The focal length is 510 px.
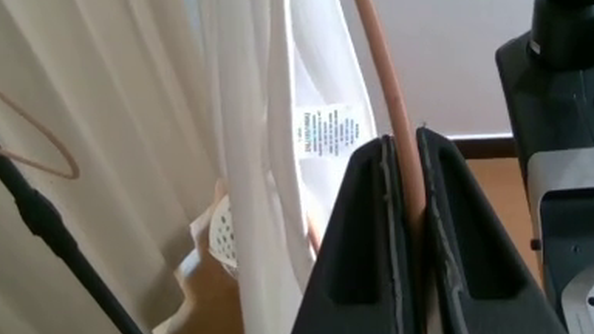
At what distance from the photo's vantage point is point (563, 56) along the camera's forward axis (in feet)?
1.613

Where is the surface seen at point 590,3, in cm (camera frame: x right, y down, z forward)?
(28.8, -16.1, 45.5)

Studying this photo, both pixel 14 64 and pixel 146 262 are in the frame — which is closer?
pixel 14 64

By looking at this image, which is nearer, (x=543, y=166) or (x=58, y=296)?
(x=543, y=166)

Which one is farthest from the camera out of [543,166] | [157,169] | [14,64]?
[157,169]

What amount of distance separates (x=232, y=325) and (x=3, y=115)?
0.841 metres

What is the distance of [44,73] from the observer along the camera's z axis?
2.813ft

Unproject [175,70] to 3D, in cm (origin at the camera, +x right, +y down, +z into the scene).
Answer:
(-27.4, -22.4, 120.2)

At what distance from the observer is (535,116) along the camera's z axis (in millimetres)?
476

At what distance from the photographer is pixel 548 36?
49.4cm

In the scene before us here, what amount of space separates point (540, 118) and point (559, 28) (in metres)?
0.097

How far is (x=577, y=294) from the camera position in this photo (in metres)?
0.354

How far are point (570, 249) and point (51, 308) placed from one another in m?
0.841

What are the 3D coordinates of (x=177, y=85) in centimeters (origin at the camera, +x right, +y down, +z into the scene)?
(-27.3, -19.0, 121.6)

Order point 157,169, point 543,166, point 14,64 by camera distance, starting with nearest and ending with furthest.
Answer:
point 543,166 < point 14,64 < point 157,169

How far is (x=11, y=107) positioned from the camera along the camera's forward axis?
2.548 ft

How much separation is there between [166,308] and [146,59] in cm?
62.9

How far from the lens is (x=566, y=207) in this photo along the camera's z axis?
0.404 m

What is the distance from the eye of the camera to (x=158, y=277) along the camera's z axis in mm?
1270

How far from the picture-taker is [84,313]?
990 millimetres

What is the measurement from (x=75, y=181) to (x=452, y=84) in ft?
3.443

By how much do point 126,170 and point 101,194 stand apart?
3.21 inches
